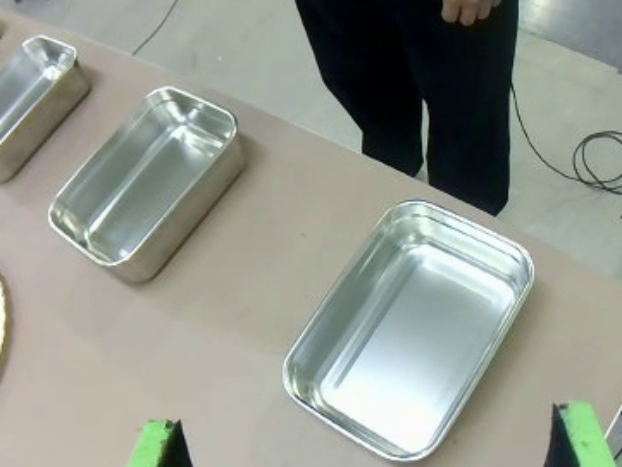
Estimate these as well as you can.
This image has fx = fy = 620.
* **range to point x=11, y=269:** 24.4 inches.
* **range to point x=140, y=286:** 22.3 inches.
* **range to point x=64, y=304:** 22.8 inches.
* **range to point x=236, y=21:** 85.2 inches.
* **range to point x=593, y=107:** 64.8 inches.
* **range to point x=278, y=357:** 19.7 inches.
